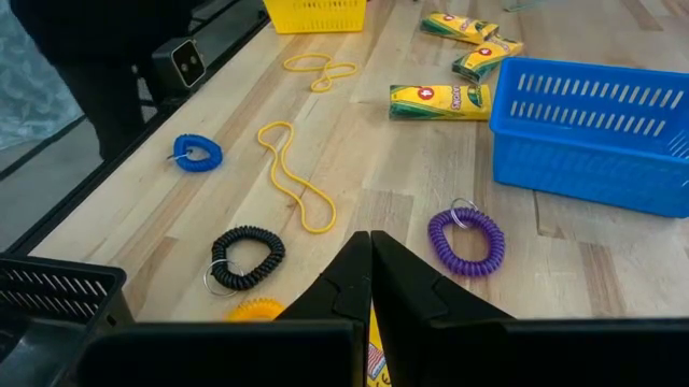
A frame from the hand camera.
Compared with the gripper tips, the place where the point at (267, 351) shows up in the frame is lower.
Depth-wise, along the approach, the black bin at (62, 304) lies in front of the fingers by 7.8 cm.
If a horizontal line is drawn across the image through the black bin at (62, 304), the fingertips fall above it.
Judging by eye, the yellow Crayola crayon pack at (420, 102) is 33.2 cm from the camera.
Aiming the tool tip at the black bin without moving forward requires 18.4 cm left and 8.6 cm down.
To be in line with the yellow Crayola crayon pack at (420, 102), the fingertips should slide 6.2 cm right.
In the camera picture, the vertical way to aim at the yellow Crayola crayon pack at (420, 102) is up.
